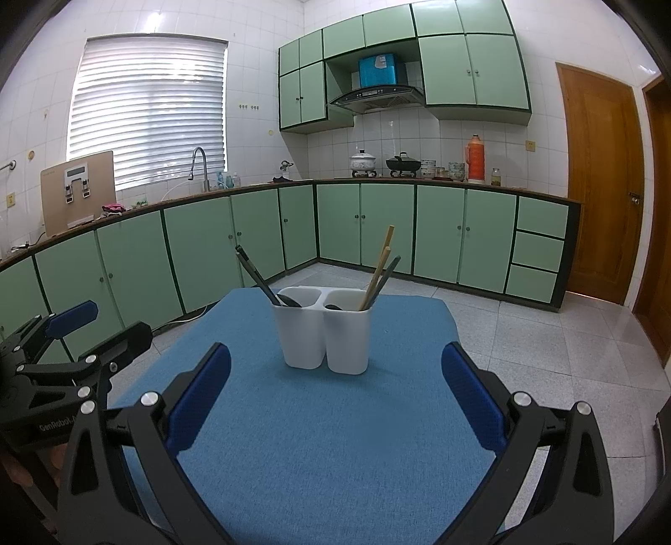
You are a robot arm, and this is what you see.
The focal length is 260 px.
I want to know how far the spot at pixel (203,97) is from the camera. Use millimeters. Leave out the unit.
1579
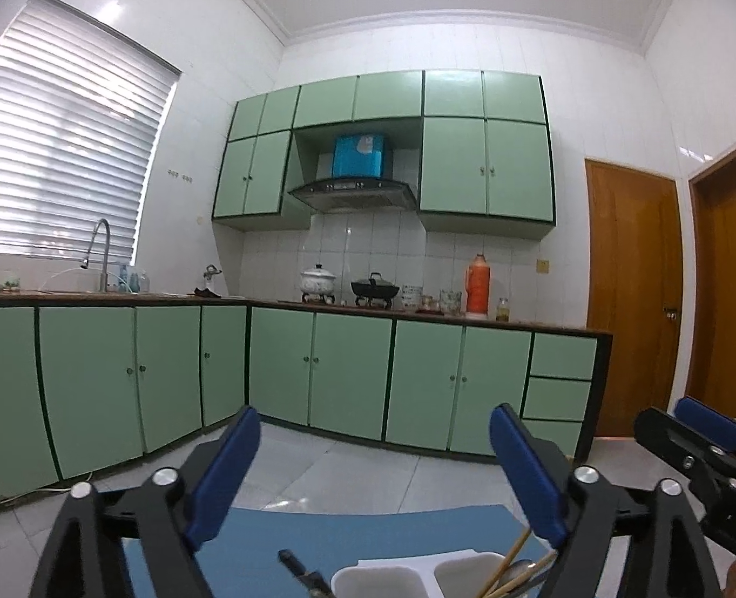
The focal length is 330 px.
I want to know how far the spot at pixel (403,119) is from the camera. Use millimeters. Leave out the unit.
1836
